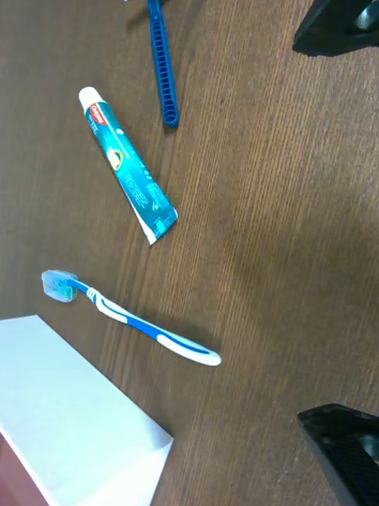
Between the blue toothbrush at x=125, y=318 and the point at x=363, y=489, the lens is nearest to the point at x=363, y=489.
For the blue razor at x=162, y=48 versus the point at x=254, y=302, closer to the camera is the point at x=254, y=302.
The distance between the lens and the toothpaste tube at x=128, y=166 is 10.2 inches.
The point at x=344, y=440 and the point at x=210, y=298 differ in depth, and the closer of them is the point at x=344, y=440.
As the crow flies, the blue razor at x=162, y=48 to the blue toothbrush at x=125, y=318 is 8.0 inches.
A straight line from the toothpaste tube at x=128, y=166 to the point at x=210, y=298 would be 4.5 inches long.
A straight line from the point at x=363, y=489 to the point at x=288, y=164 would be 6.7 inches long.
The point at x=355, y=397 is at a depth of 7.2 inches.
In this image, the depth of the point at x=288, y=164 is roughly 8.0 inches.
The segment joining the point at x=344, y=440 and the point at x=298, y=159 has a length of 6.2 inches.
